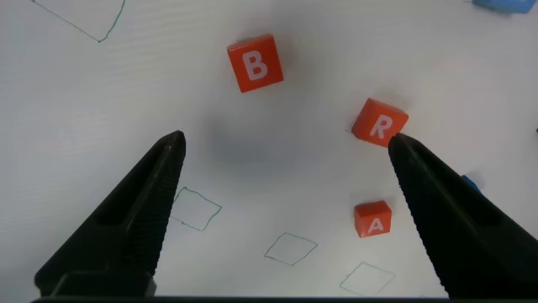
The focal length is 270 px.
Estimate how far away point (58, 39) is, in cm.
16.8
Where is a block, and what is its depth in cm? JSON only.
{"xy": [253, 54], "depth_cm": 16.7}
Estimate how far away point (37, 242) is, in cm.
24.6
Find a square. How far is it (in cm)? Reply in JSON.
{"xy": [292, 247], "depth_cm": 28.2}
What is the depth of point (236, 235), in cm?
26.6
